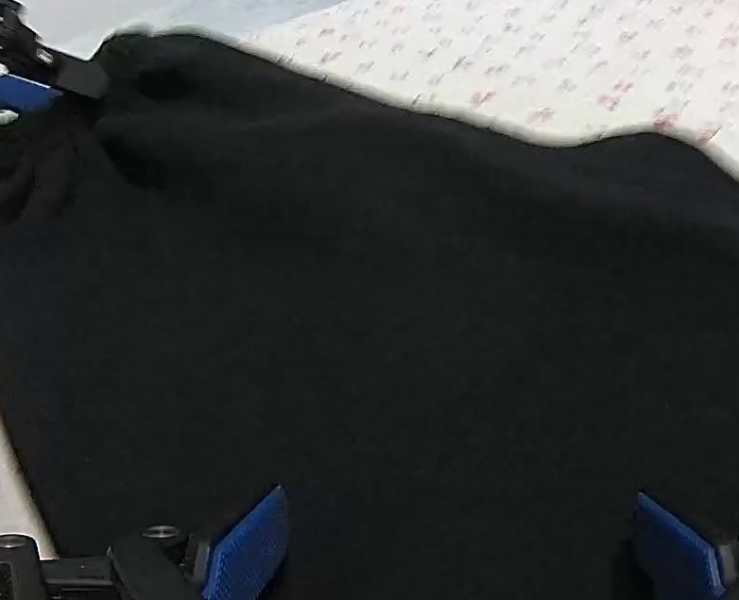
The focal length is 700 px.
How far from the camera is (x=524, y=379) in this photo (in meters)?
0.177

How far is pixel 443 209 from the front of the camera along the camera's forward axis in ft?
0.761

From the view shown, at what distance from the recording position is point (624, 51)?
1.471ft

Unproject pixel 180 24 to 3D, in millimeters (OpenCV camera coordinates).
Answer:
(-204, -287, 680)

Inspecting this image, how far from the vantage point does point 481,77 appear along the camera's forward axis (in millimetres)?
444

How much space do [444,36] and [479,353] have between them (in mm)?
403

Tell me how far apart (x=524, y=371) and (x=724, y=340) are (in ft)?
0.214

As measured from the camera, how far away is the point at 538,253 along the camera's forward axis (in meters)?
0.215

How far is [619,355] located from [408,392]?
62 mm

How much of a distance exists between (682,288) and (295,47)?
44.4 cm

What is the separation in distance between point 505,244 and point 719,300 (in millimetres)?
70

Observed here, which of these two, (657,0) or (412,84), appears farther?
(657,0)

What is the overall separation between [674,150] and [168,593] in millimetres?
263

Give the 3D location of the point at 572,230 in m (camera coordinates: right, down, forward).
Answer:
(0.065, -0.023, 0.219)

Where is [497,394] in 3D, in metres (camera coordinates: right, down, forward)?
(0.032, 0.023, 0.171)

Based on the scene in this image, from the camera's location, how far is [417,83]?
0.452m

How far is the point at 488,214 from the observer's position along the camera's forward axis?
0.226m

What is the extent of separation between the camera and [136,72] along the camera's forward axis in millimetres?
362

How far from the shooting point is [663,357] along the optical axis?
0.615ft
